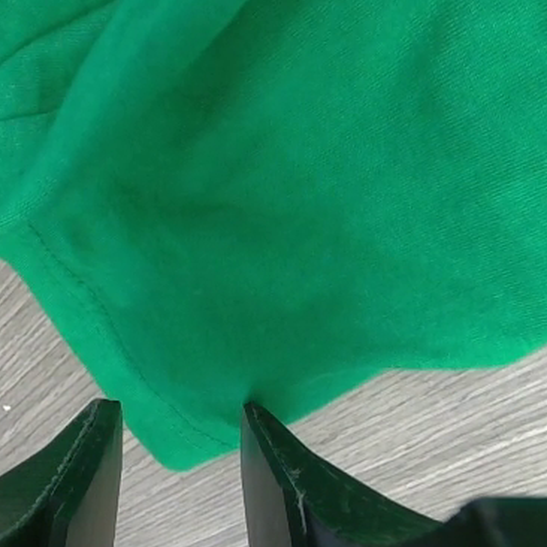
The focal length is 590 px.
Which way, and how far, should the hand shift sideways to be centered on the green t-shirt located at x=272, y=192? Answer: 2.1 cm to the right.
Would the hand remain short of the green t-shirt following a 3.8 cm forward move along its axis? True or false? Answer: False.
